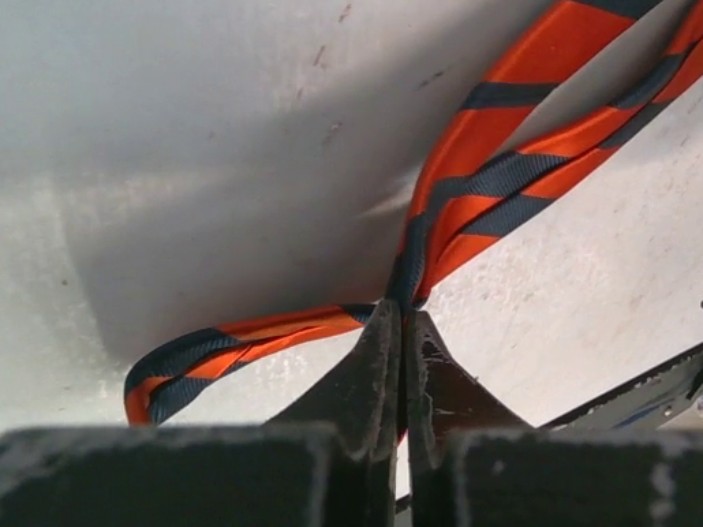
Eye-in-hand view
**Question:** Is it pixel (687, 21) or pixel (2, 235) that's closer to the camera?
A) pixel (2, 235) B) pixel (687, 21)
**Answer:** A

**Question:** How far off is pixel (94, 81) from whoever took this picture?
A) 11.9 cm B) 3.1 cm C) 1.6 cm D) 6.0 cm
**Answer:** A

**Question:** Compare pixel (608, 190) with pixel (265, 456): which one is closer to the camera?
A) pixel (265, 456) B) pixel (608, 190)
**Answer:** A

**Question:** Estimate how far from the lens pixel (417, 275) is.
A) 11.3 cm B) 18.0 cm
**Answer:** B

